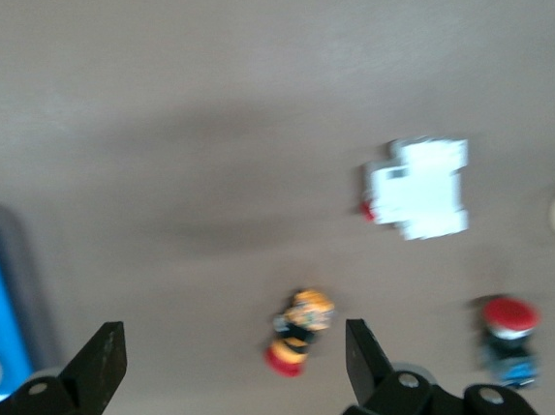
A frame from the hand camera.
Operator: If I poke the white breaker seen at (416,190) on its left side, will it slide toward the centre of the photo? Format: JSON
Robot: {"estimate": "no"}
Operator: A list of the two items meant to run from left to right was accidentally written right to left. Which item heads that mistaken list, the white breaker seen at (416,190) or the orange button seen at (298,340)? Format: JSON
Robot: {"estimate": "the white breaker"}
